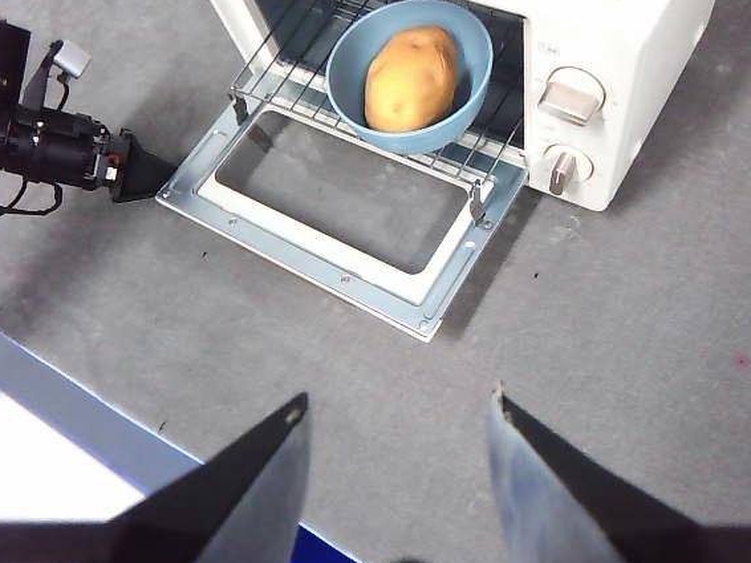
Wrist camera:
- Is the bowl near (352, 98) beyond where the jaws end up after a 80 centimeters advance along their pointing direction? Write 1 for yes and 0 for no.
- 0
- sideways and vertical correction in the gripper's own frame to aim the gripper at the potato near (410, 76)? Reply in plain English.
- The alignment correction needed for the potato near (410, 76) in the gripper's own frame is 0.3 inches right and 2.4 inches up.
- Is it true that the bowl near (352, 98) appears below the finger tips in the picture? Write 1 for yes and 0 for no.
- 0.
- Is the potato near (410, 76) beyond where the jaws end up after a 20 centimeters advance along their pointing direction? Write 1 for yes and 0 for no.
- 1
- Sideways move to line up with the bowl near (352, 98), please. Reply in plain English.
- The left/right displacement of the bowl near (352, 98) relative to the tool tip is 1.4 inches left.
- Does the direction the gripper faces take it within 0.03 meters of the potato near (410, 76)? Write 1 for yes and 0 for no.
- 0
